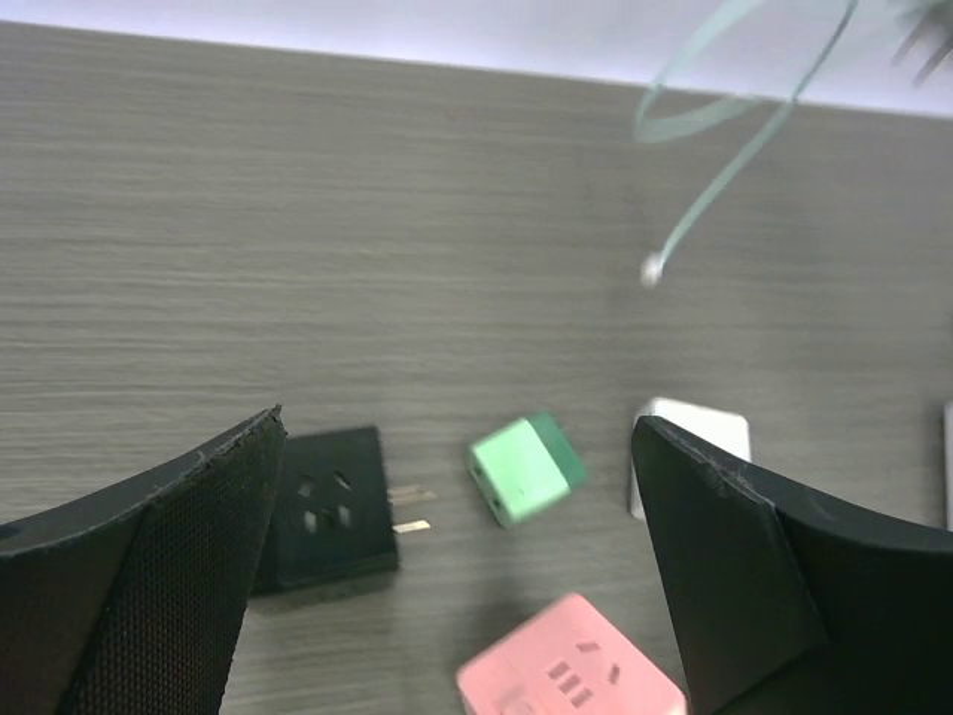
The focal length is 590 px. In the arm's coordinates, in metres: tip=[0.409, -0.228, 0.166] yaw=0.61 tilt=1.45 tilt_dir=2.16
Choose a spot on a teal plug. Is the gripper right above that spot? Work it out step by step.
Teal plug: pixel (524, 468)
Spot straight below the gripper: (415, 566)
Offset right in the picture ≈ 0.047 m
Offset up in the picture ≈ 0.040 m
Picture right, in the arm's axes = (cos(yaw), sin(yaw)) = (cos(0.61), sin(0.61)) = (0.820, 0.573)
Picture up, in the arm's axes = (-sin(yaw), cos(yaw)) = (-0.573, 0.820)
Move = offset right · picture right + offset up · picture up = 0.047 · (0.820, 0.573) + 0.040 · (-0.573, 0.820) = (0.016, 0.060) m
New position = tip + move = (0.409, -0.228) + (0.016, 0.060) = (0.425, -0.168) m
Distance to move = √(0.016² + 0.060²) = 0.062 m
Lined up (within 0.02 m)? 0.062 ≥ 0.02, so no
